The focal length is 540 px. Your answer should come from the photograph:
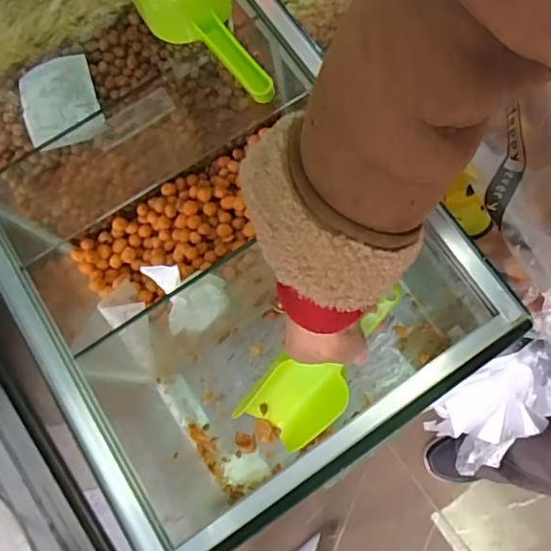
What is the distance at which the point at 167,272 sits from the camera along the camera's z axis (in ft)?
1.752

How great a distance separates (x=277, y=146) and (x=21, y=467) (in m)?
1.102

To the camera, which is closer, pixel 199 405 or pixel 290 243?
pixel 290 243

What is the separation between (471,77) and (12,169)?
462 mm

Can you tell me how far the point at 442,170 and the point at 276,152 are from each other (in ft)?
0.335

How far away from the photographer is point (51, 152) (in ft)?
1.814

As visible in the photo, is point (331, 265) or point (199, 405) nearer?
point (331, 265)

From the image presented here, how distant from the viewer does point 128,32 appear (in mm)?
579

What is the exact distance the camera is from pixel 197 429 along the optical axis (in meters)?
0.600

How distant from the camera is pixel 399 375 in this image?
0.592 m

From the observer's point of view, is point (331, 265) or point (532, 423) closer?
point (331, 265)

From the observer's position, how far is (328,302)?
32.9 cm

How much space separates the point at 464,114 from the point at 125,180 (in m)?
0.394

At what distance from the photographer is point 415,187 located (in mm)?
284

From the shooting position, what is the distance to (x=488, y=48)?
232 millimetres

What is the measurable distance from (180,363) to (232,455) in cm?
11.3

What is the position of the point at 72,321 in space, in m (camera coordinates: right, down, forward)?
(-0.210, 0.045, 0.591)

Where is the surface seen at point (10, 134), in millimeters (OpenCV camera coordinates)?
(-256, -141, 546)

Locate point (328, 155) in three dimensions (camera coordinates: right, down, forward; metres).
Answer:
(0.028, -0.063, 0.274)

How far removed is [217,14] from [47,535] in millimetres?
1075

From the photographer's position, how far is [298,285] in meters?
0.324
